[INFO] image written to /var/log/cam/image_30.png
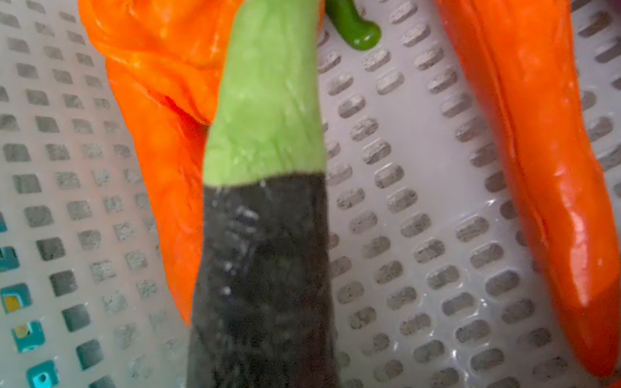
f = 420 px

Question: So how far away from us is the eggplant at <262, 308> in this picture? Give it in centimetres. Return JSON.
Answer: {"result_cm": 6.8}

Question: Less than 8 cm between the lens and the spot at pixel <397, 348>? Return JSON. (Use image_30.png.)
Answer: {"result": false}

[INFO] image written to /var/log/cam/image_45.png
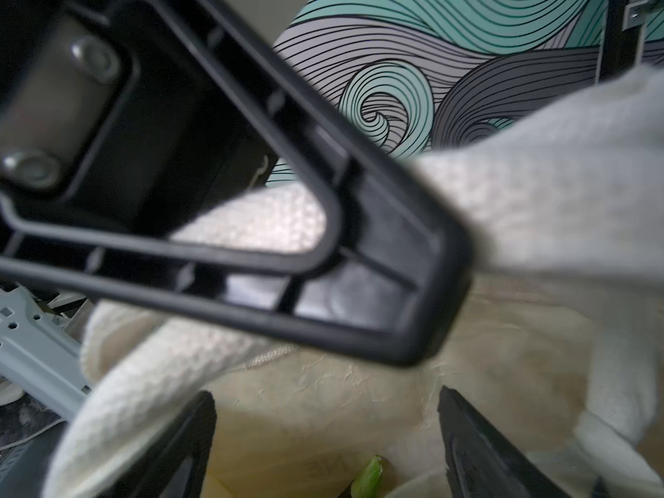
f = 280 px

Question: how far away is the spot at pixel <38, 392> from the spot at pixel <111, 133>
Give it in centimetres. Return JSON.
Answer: {"result_cm": 35.0}

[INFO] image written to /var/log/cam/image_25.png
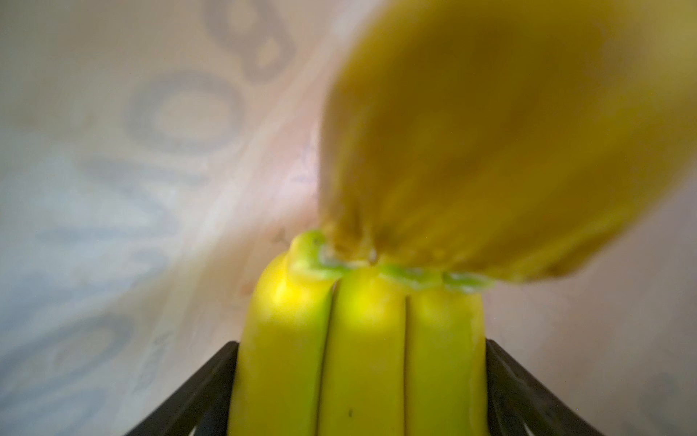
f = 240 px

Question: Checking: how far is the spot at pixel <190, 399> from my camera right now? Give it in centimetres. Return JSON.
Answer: {"result_cm": 6.5}

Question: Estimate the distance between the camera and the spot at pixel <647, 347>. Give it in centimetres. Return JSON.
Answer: {"result_cm": 14.2}

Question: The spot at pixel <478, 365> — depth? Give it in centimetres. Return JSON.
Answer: {"result_cm": 7.9}

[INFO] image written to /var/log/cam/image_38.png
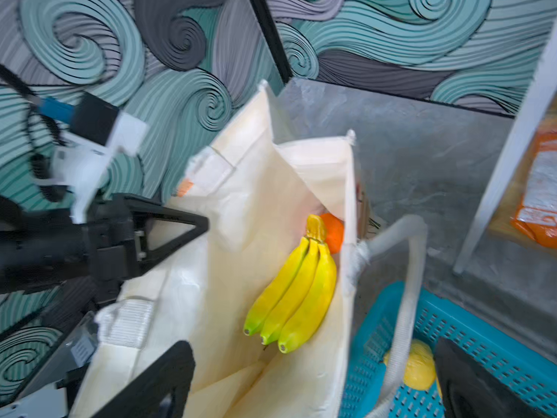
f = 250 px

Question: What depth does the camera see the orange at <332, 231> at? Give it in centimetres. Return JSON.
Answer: {"result_cm": 39.6}

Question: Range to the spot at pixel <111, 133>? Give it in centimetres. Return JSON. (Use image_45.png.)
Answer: {"result_cm": 5.1}

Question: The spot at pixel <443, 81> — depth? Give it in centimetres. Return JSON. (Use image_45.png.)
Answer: {"result_cm": 48.0}

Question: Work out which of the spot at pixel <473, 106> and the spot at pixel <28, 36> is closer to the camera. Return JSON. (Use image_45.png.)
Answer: {"result": "spot at pixel <28, 36>"}

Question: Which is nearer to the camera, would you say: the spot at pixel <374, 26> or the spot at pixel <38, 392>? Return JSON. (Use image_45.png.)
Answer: {"result": "spot at pixel <38, 392>"}

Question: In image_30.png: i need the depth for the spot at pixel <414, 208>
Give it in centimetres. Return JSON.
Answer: {"result_cm": 15.1}

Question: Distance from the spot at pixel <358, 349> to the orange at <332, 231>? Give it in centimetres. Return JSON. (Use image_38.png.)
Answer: {"result_cm": 16.5}

